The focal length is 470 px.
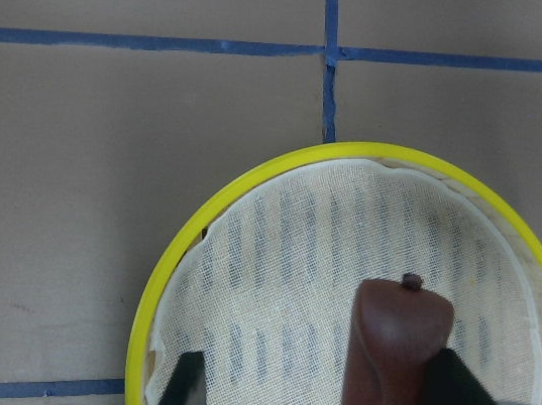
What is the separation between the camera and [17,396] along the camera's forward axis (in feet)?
1.027

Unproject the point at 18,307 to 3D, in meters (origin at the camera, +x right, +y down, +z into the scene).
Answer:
(-0.169, 0.071, 0.316)

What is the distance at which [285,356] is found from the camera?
29.7 cm

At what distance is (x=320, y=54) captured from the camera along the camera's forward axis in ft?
1.141

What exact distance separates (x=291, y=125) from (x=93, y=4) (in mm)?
162

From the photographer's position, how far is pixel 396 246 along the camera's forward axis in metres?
0.304

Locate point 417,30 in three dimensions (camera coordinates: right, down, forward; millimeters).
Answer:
(112, -132, 358)

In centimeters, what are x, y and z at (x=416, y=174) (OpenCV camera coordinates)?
(9.0, -1.7, 28.8)

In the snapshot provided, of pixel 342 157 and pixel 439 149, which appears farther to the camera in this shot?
pixel 439 149

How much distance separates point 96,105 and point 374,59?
0.205 metres

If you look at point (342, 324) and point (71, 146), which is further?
point (71, 146)

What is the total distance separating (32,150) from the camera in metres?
0.321

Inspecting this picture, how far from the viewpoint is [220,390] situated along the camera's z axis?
0.957 ft

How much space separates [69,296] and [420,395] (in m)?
0.253

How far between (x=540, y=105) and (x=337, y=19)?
175 mm

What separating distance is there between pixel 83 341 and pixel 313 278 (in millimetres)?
162

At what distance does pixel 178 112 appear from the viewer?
33.4 centimetres

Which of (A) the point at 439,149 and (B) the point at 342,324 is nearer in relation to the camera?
(B) the point at 342,324

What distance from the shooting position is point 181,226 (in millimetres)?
330

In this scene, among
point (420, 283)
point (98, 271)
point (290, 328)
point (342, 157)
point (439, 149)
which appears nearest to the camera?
point (420, 283)

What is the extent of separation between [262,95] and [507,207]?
0.589 feet

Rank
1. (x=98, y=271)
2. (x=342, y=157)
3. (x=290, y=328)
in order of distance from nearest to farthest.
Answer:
(x=342, y=157), (x=290, y=328), (x=98, y=271)

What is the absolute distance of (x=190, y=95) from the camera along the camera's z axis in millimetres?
335
